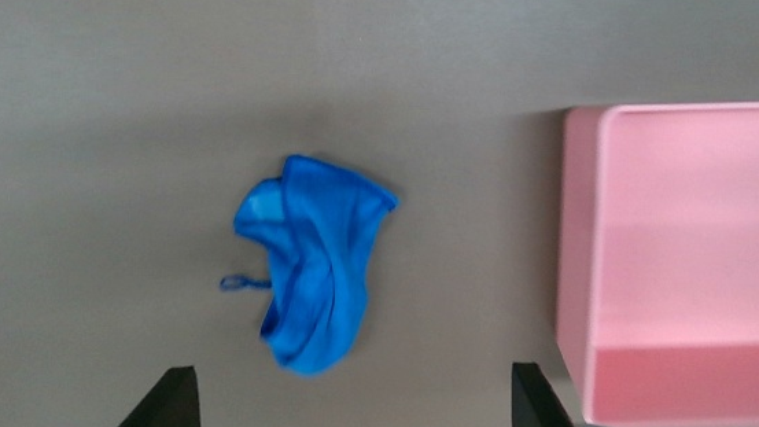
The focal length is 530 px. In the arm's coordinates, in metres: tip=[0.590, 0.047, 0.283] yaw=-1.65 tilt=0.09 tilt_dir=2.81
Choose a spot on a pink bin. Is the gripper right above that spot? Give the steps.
Pink bin: pixel (693, 282)
Where the gripper would land: (381, 179)
Offset right in the image: about 0.276 m
Offset up in the image: about -0.096 m
Image right, in the arm's axes = (cos(yaw), sin(yaw)) = (cos(-1.65), sin(-1.65)) = (-0.079, -0.997)
Image up, in the arm's axes = (-sin(yaw), cos(yaw)) = (0.997, -0.079)
Move = offset right * image right + offset up * image up = 0.276 * (-0.079, -0.997) + (-0.096) * (0.997, -0.079) = (-0.118, -0.268) m
Target = tip + move = (0.590, 0.047) + (-0.118, -0.268) = (0.472, -0.221) m
Distance to move = sqrt((-0.118)^2 + (-0.268)^2) = 0.293 m
Lined up (within 0.02 m)? 0.293 >= 0.02, so no
